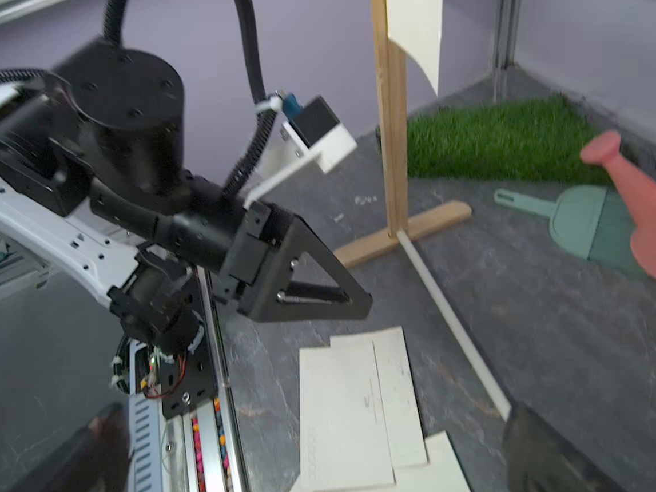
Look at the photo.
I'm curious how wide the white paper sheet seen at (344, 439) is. Approx. 0.094 m.
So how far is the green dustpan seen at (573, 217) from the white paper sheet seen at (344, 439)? Approx. 0.401 m.
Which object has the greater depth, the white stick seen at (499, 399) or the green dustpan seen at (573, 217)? The green dustpan.
